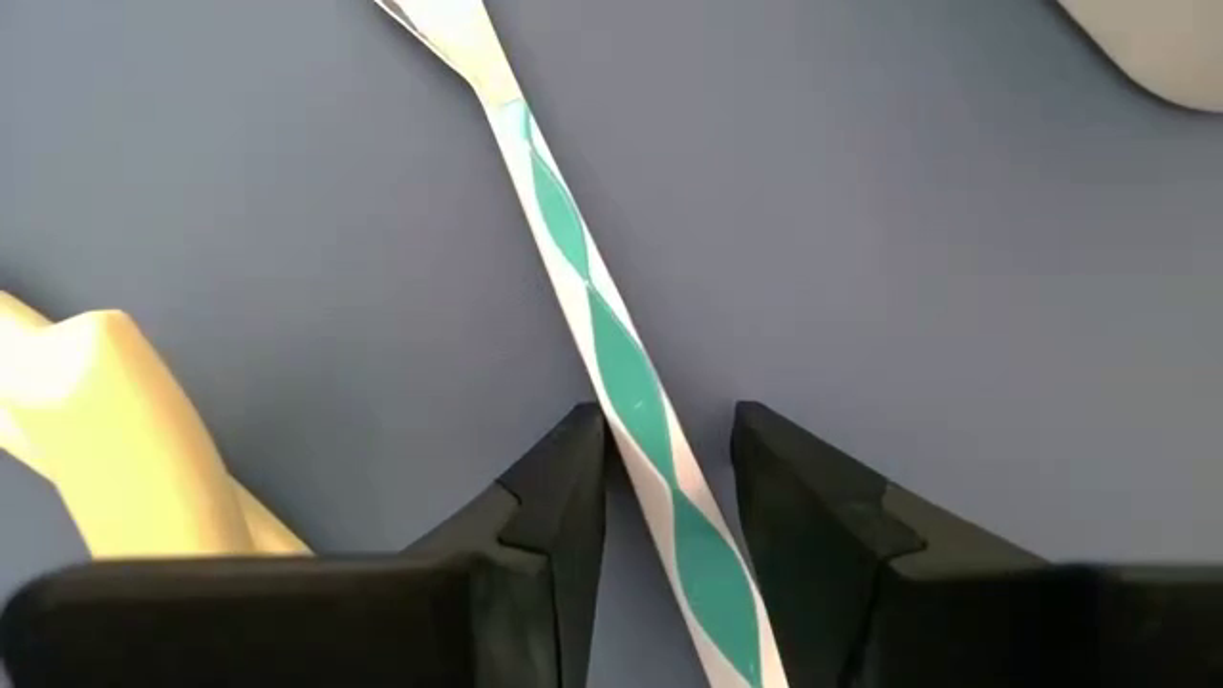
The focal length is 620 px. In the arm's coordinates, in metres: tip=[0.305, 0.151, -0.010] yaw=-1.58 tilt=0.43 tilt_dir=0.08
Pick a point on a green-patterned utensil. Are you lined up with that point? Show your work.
Green-patterned utensil: at (612, 364)
Where the gripper would land: (667, 446)
Gap right in the picture: about -0.009 m
Gap up in the picture: about 0.015 m
Picture right, in the arm's axes = (cos(yaw), sin(yaw)) = (cos(-1.58), sin(-1.58)) = (-0.009, -1.000)
Picture up, in the arm's axes = (-sin(yaw), cos(yaw)) = (1.000, -0.009)
Move = gap right * picture right + gap up * picture up = -0.009 * (-0.009, -1.000) + 0.015 * (1.000, -0.009) = (0.015, 0.009) m
Goal = tip + move = (0.305, 0.151) + (0.015, 0.009) = (0.320, 0.160) m
Length of the move = sqrt(0.015^2 + 0.009^2) = 0.017 m
Lined up (within 0.02 m)? 0.017 < 0.02, so yes
